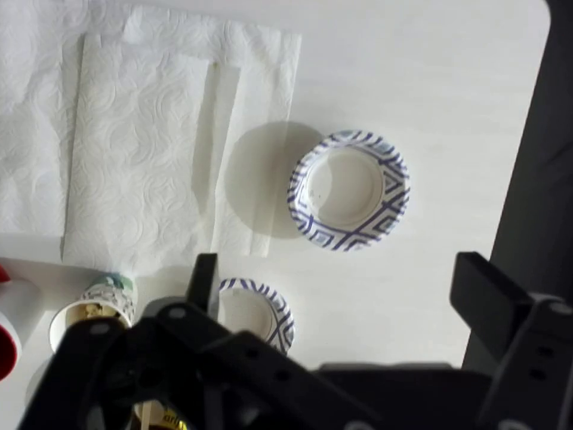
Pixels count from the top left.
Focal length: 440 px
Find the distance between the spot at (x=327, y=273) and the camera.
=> 592 millimetres
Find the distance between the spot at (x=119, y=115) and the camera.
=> 500 millimetres
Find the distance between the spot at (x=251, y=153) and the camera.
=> 535 millimetres
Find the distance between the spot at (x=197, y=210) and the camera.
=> 544 millimetres
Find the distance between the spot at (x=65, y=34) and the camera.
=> 472 millimetres
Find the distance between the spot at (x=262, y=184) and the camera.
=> 547 millimetres
